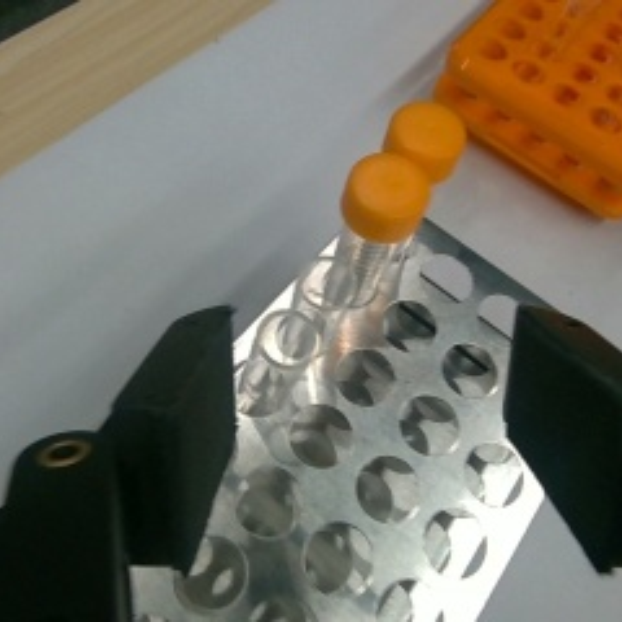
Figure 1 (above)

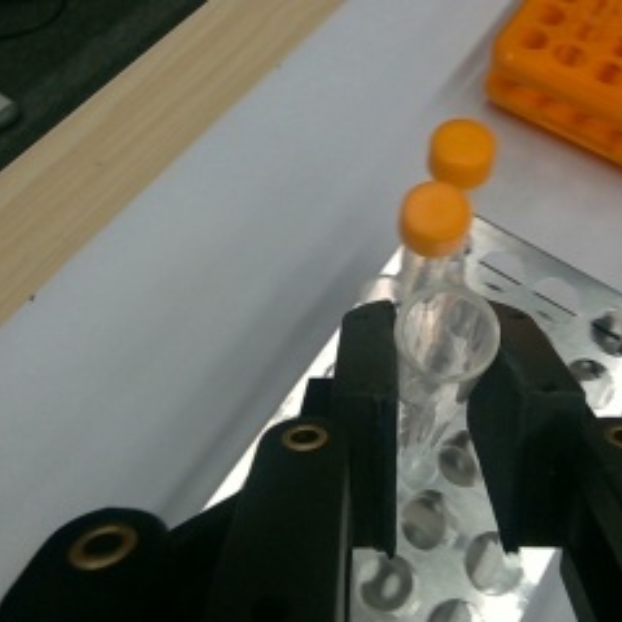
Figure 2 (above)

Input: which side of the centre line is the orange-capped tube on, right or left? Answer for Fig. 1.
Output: right
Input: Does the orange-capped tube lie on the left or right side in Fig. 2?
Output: right
